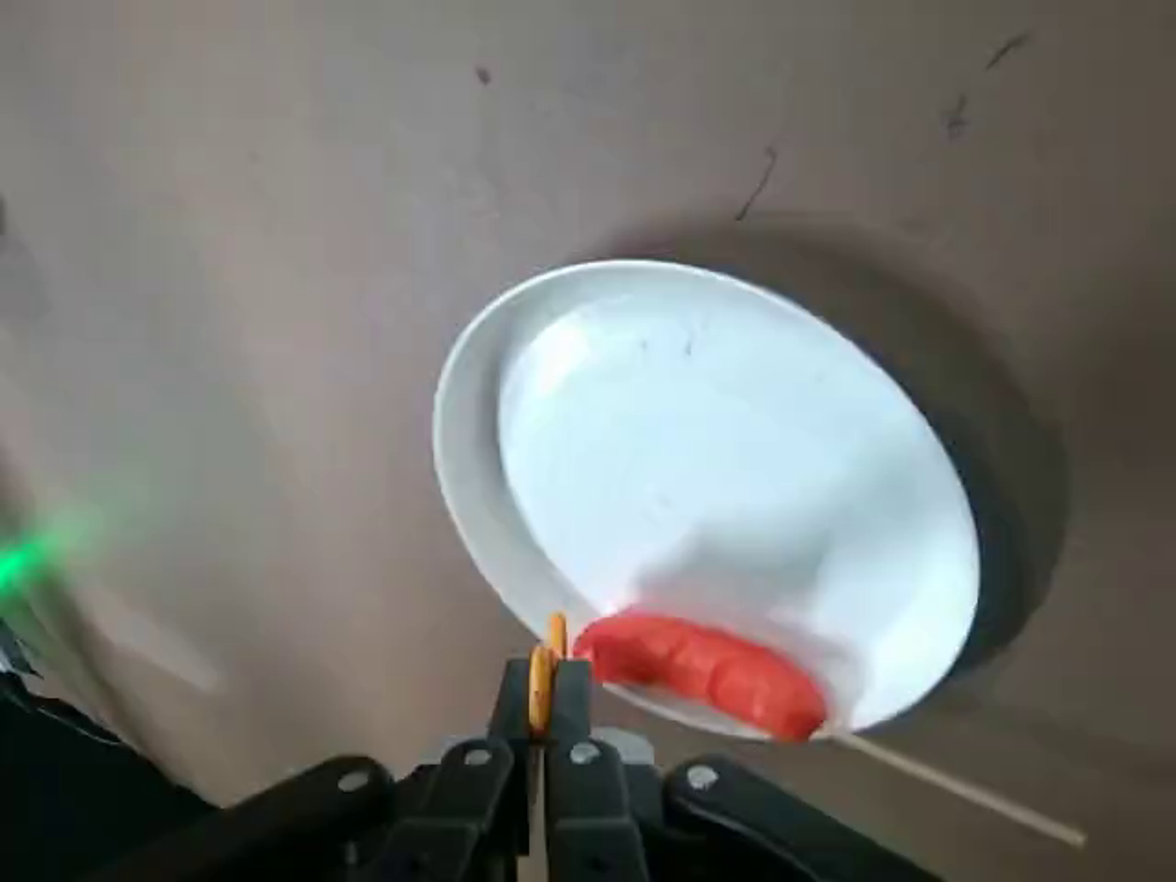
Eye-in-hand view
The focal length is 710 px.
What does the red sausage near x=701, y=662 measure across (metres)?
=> 0.025 m.
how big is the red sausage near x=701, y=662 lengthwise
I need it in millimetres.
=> 92 mm.
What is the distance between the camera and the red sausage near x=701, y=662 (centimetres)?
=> 24.7 cm.
